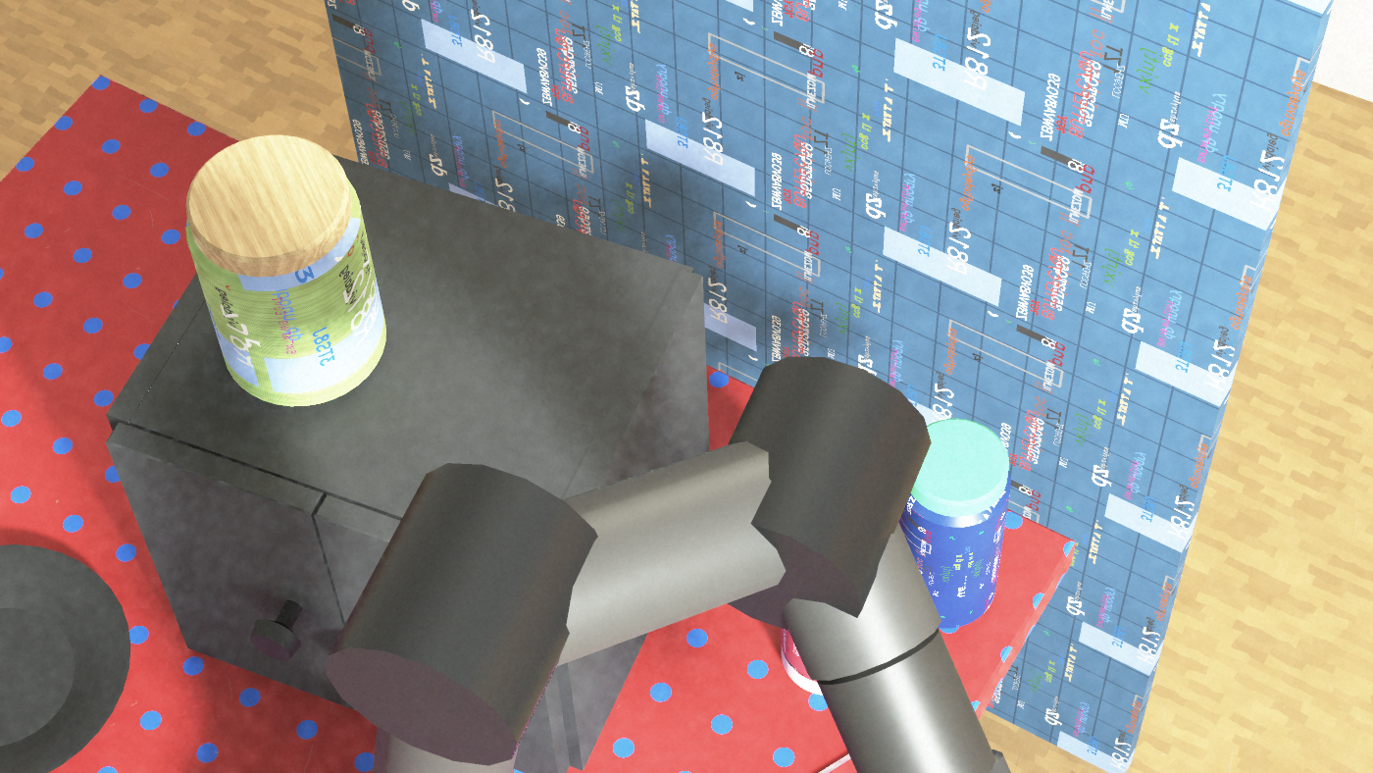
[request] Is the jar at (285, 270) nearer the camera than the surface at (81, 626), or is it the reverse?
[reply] the jar at (285, 270)
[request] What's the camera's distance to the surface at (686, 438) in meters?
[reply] 1.44 m
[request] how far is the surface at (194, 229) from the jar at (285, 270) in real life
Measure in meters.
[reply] 0.05 m
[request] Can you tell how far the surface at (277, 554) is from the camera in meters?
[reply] 1.34 m
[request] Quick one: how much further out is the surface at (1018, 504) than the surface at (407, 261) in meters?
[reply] 0.64 m
